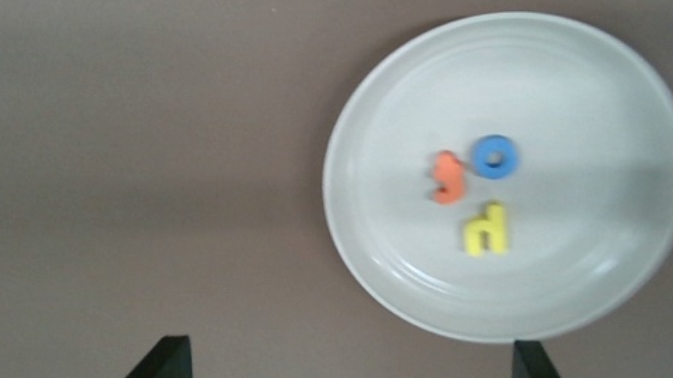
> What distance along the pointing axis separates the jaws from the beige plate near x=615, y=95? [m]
~0.134 m
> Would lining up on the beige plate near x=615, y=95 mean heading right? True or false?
true
